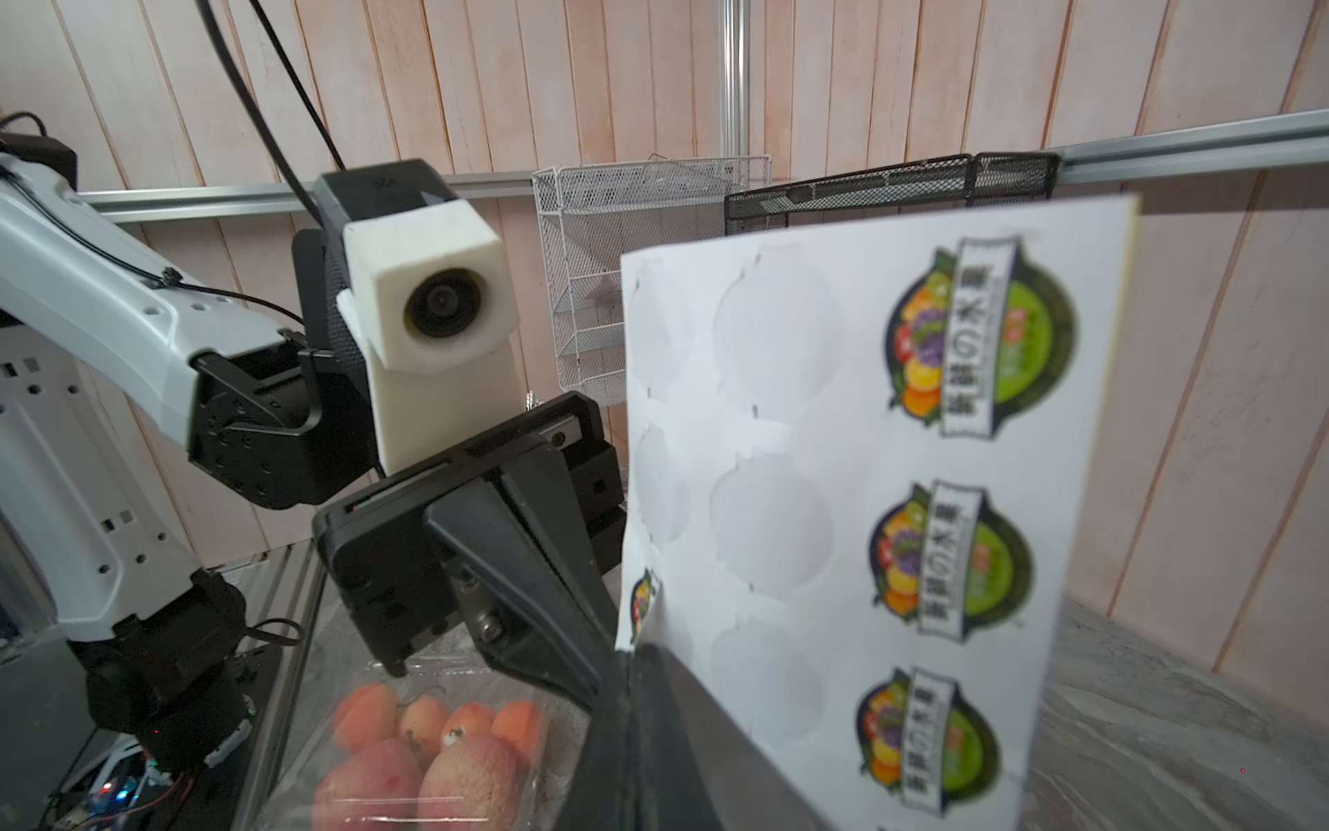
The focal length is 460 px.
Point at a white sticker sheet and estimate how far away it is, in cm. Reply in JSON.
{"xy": [869, 370], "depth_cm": 7.1}
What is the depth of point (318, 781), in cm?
31.0
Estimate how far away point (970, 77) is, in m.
0.468
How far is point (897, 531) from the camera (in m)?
0.074
